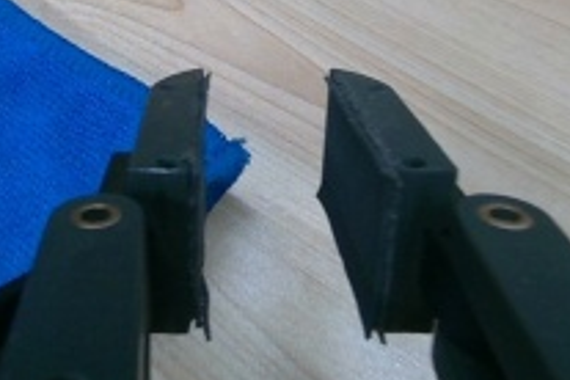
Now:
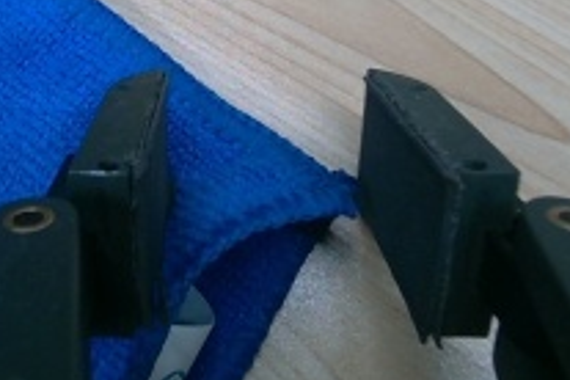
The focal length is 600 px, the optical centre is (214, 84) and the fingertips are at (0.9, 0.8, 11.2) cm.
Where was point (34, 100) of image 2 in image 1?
[25, 115]
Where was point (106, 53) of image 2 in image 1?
[74, 80]
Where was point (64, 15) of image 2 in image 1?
[41, 52]
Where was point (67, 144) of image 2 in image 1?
[51, 147]
